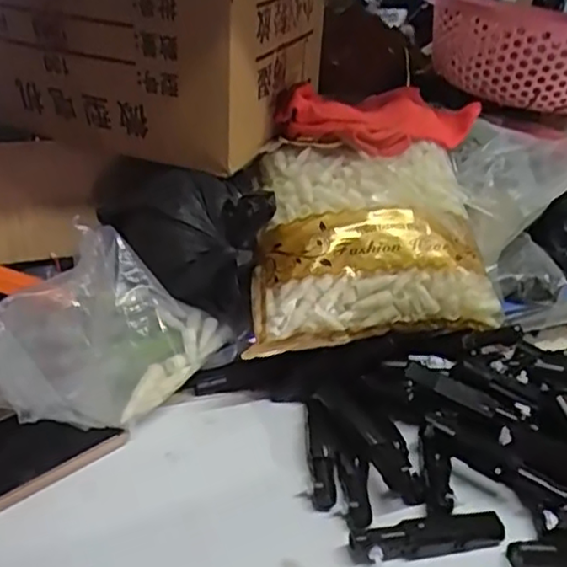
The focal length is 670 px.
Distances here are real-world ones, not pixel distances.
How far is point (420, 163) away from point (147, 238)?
0.844 feet

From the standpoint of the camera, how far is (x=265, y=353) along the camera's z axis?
0.577 m

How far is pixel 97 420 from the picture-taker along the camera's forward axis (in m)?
0.518

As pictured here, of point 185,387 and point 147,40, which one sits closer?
point 147,40

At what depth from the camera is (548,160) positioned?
70.0 cm

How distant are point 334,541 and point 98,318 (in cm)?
25.6

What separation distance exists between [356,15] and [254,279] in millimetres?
508

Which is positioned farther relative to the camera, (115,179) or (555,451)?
(115,179)

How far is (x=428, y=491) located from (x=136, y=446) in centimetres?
23.8

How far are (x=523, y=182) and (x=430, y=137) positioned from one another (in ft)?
0.340

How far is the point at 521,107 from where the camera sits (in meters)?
0.832

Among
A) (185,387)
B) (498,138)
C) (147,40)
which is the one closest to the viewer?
(147,40)

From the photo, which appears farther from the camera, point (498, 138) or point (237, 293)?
point (498, 138)

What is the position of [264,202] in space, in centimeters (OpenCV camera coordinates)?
(-1.6, -6.8, 56.1)

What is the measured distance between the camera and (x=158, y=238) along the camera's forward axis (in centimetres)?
57.2

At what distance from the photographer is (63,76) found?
0.622m

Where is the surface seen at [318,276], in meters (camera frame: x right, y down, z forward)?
(0.029, -0.006, 0.564)

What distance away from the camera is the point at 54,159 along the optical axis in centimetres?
65.1

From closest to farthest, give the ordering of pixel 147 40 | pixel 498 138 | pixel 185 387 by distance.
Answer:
pixel 147 40, pixel 185 387, pixel 498 138

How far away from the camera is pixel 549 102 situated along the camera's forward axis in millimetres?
817

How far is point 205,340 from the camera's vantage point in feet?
1.971

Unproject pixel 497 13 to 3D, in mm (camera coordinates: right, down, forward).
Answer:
(246, -311, 768)

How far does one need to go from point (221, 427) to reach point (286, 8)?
1.251 feet
